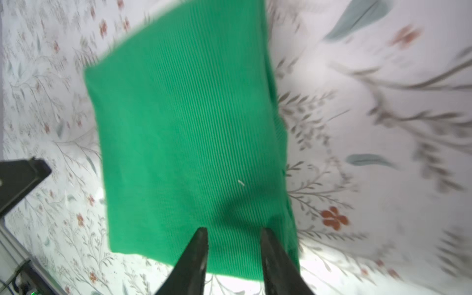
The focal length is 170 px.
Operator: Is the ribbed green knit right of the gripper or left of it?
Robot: left
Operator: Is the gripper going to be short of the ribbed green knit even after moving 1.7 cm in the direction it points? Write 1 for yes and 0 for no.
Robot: 1
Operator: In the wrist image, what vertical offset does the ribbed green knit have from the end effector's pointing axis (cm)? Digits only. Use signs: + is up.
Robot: 6.9
